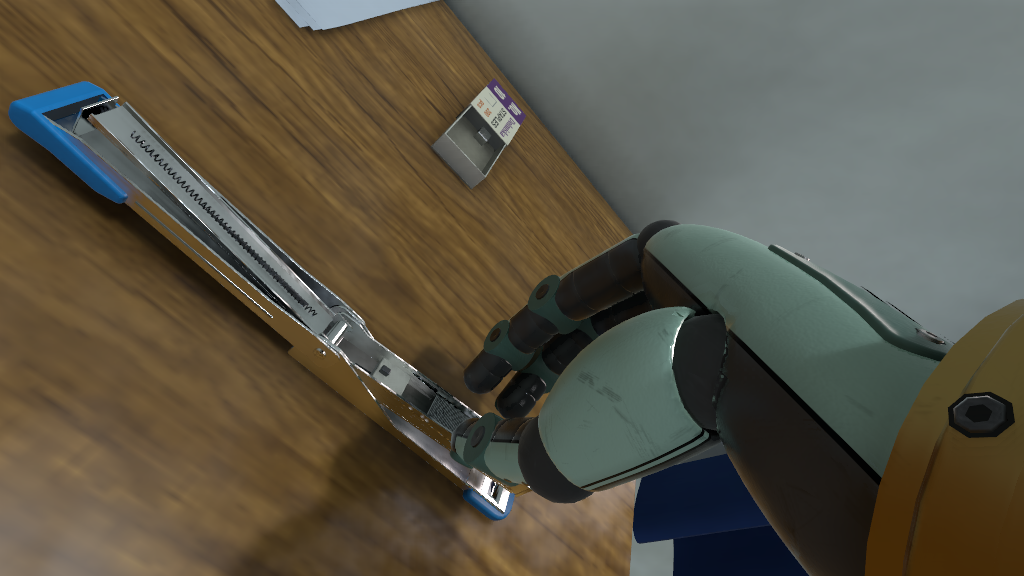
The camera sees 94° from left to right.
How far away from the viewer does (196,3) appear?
0.582ft

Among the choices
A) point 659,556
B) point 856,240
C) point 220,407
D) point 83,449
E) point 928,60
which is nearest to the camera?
point 83,449

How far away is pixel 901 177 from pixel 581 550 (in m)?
0.329

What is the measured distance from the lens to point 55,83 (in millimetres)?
130

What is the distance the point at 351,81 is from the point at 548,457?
0.199 meters

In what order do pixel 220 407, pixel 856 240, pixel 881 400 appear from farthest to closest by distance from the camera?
pixel 856 240, pixel 220 407, pixel 881 400

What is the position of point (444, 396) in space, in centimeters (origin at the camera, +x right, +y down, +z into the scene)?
(-2.2, 3.5, 15.7)

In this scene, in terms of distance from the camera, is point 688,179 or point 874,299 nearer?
point 874,299

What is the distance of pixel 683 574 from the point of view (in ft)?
1.633

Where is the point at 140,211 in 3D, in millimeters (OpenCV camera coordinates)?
(-93, -19, 121)

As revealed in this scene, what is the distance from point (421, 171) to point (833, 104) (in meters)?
0.276

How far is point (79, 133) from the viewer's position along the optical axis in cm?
11.7

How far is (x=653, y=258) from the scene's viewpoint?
10.3 centimetres

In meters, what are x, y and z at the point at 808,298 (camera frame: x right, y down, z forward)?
(0.042, 0.001, 0.068)

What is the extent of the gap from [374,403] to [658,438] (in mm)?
97

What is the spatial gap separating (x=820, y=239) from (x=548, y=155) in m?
0.219

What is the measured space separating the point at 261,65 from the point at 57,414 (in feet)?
0.463

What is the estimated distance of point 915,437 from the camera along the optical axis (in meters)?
0.043

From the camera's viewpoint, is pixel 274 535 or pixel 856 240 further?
pixel 856 240

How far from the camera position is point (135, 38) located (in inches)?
6.04

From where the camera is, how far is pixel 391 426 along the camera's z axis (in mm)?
153

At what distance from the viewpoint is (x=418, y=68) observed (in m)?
0.271

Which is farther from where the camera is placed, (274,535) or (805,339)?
(274,535)
